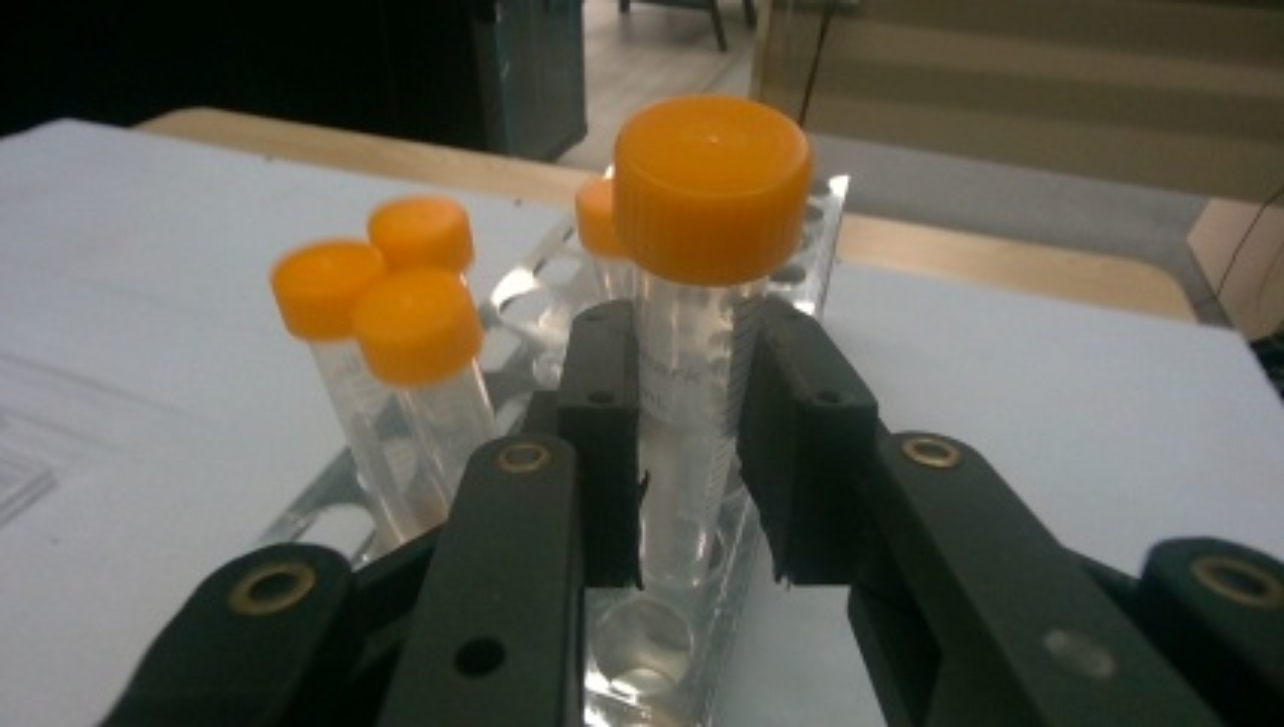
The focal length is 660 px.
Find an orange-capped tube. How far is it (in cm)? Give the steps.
Position in the image: (422, 231)
Edges: (367, 231), (470, 236)
Apparent size = sqrt((470 - 367)^2 + (236 - 231)^2) = 103 px
Actual size: about 2.1 cm
Depth = focal length * actual size / apparent size = 660 * 2.1 / 103 = 13.5 cm
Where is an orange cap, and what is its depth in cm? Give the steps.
Position in the image: (322, 277)
Edges: (294, 334), (345, 241)
Apparent size = sqrt((345 - 294)^2 + (334 - 241)^2) = 106 px
Actual size: about 2.0 cm
Depth = focal length * actual size / apparent size = 660 * 2.0 / 106 = 12.5 cm
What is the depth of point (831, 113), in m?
1.437
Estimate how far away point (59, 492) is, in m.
0.241
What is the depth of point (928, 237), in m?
0.439
